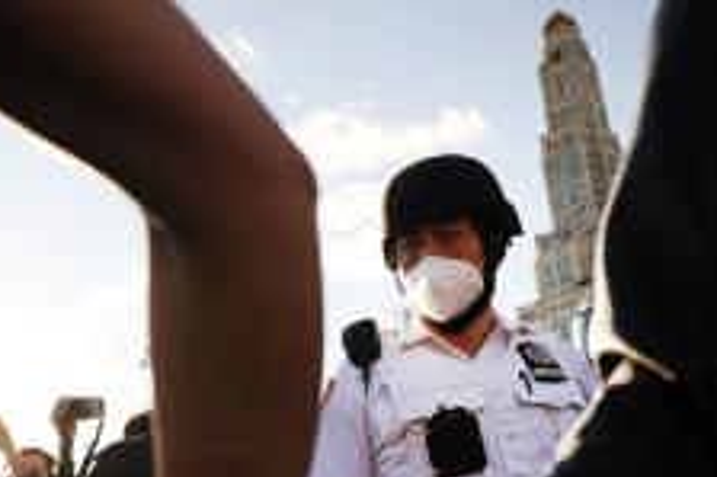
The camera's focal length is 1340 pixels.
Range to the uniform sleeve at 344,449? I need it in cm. ~221.9 cm.
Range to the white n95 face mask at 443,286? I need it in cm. ~237.7 cm.
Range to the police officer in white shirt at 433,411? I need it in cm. ~220.2 cm.
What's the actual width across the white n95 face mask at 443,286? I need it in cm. ~14.3 cm.
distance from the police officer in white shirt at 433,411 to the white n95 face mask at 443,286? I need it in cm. ~28.3 cm.
